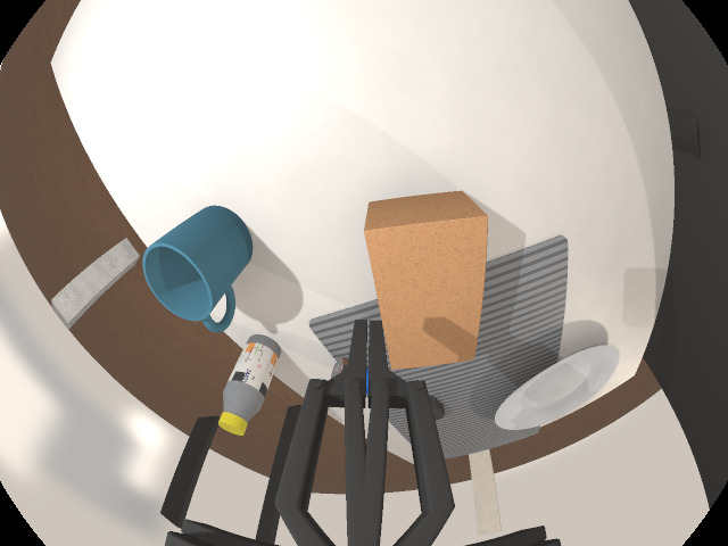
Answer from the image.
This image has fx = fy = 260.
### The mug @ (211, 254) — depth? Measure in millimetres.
175 mm

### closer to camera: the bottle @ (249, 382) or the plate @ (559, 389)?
The bottle

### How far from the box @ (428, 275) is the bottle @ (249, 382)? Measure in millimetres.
218 mm

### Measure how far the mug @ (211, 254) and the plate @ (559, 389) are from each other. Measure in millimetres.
549 mm

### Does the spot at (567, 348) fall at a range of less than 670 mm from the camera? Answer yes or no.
Yes

